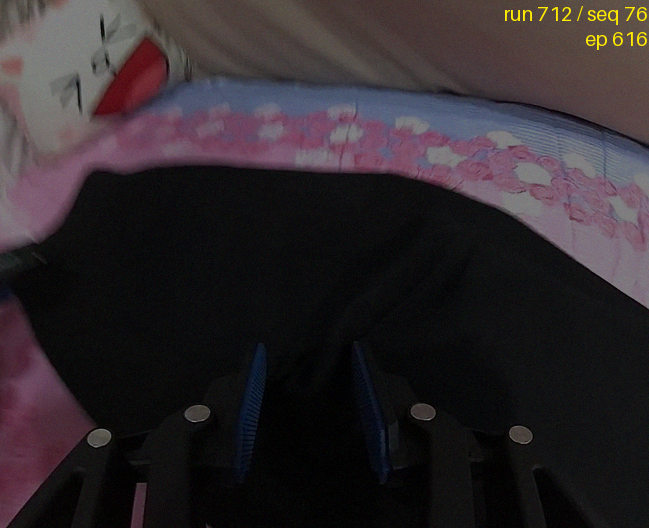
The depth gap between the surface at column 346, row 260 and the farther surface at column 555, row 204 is 0.03 meters.
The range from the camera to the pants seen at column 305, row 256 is 0.18 meters.
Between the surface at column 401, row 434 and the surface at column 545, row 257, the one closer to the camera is the surface at column 401, row 434.
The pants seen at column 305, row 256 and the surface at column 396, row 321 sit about 0.06 meters from each other.
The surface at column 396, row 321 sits 0.15 meters from the camera.
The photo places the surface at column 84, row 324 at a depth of 0.17 meters.
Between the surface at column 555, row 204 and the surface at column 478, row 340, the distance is 0.14 meters.
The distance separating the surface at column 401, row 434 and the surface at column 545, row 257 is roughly 0.14 meters.
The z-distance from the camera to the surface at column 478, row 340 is 0.13 meters.
